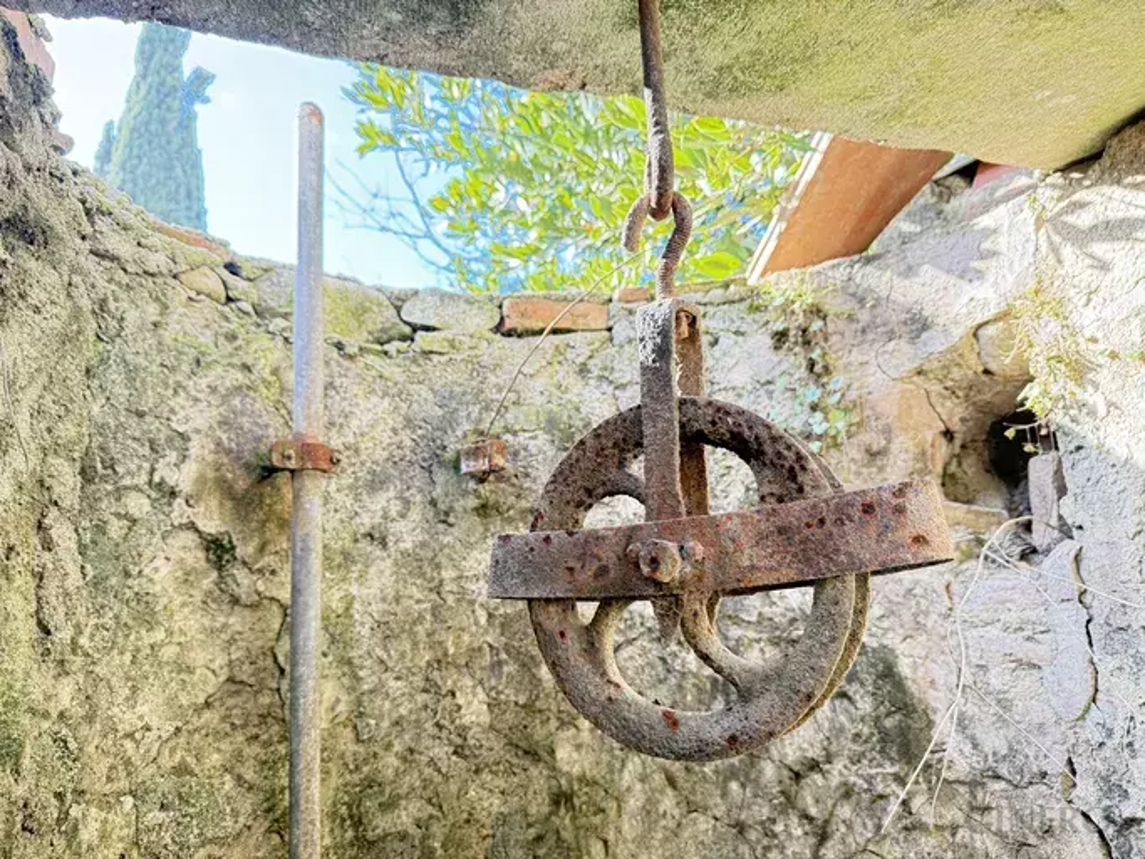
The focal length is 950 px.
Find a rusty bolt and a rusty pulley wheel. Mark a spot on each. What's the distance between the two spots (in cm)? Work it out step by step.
Rusty bolt: at (664, 557), depth: about 53.6 cm
Rusty pulley wheel: at (696, 609), depth: about 56.4 cm
Gap in the image plane: about 4.1 cm
Depth gap = 56.4 - 53.6 = 2.8 cm
Distance = sqrt(gap in the image plane^2 + depth gap^2) = sqrt(4.1^2 + 2.8^2) = 5.0 cm
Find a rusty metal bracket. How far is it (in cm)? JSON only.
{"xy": [728, 547], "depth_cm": 54.0}
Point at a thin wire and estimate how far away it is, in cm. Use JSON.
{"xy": [549, 333], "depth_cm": 116.2}
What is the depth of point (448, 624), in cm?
102.2
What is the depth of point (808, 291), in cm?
109.1
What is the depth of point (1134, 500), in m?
0.82
